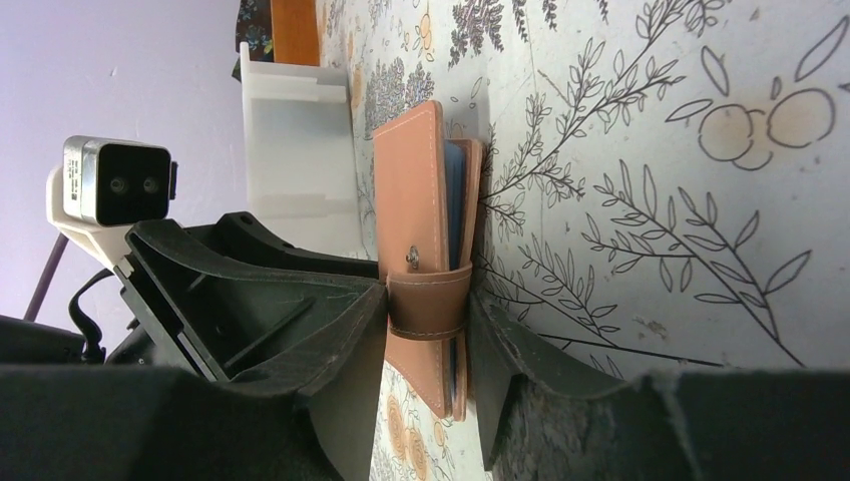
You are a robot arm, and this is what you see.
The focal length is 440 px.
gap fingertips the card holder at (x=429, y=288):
1.2 cm
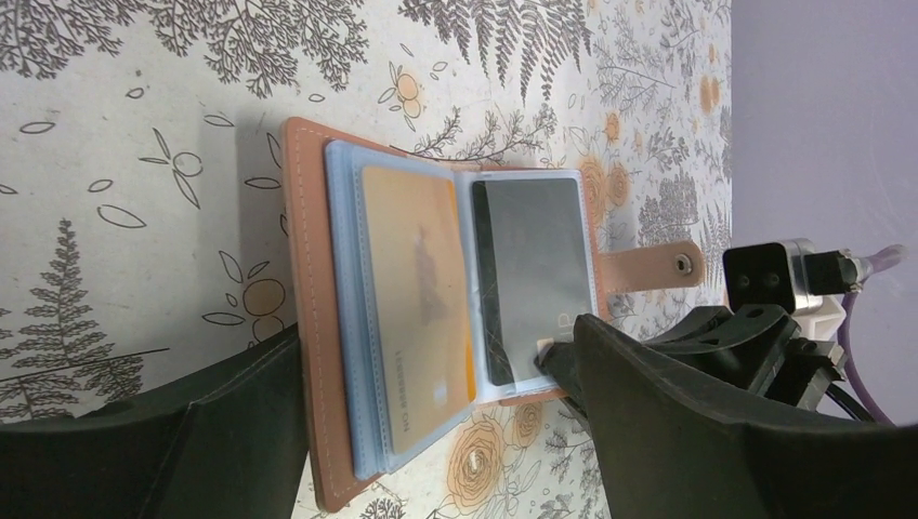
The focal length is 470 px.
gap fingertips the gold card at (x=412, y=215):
3.8 cm
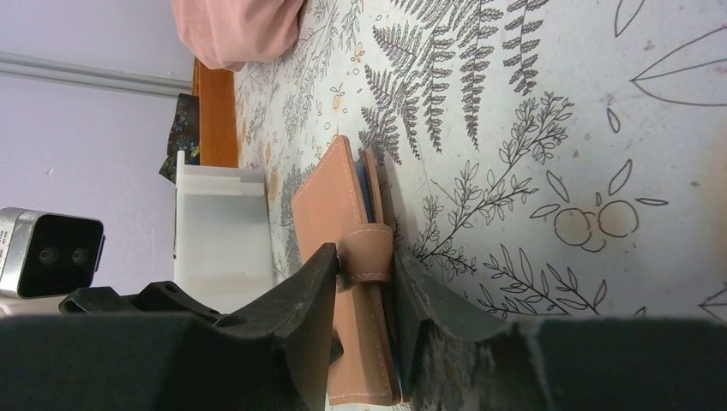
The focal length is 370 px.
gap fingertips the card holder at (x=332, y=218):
2.5 cm
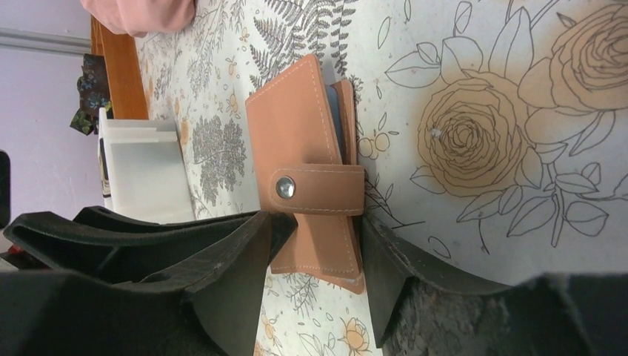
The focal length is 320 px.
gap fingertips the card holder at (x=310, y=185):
1.8 cm
